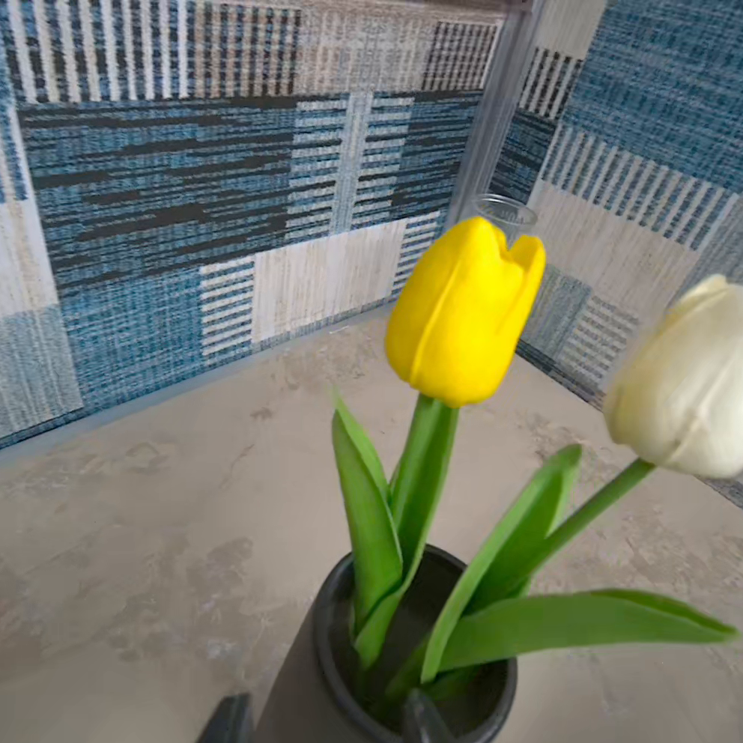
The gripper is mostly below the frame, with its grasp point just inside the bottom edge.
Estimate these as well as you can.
the yellow tulip at column 464, row 307 along-axis offset from the gripper tips (metres): 0.058
end effector lateral offset to the yellow tulip at column 464, row 307 (metres): right by 0.035
gripper line to the yellow tulip at column 464, row 307, vertical (wrist cam) (metres): up by 0.059
